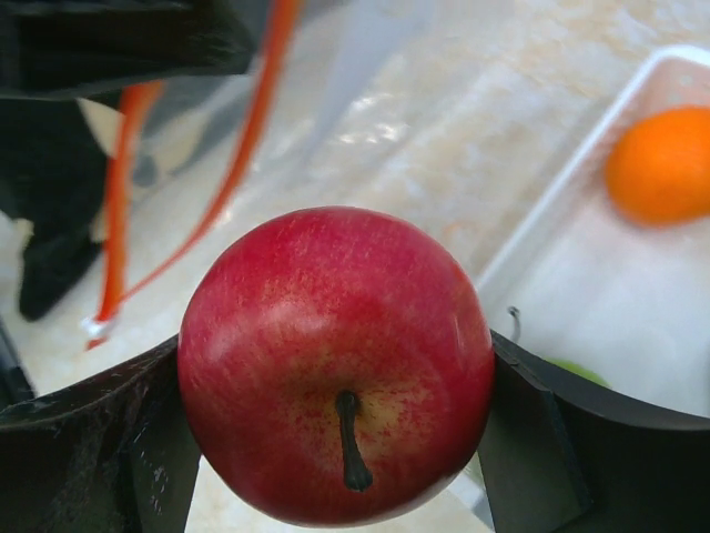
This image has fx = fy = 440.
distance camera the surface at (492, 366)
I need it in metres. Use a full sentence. The distance from the camera to the surface at (492, 366) is 0.107 metres.
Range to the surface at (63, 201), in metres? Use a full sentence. The surface at (63, 201) appears at a camera distance of 0.373 metres.
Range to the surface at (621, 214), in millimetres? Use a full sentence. Looking through the camera, the surface at (621, 214) is about 319 millimetres away.
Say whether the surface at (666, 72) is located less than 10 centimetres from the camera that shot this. No
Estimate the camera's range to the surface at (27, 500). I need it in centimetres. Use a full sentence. Relative to the camera, the surface at (27, 500) sits at a depth of 5.9 centimetres.
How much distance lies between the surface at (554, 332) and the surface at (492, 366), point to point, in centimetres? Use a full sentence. The straight-line distance between the surface at (554, 332) and the surface at (492, 366) is 22.3 centimetres.
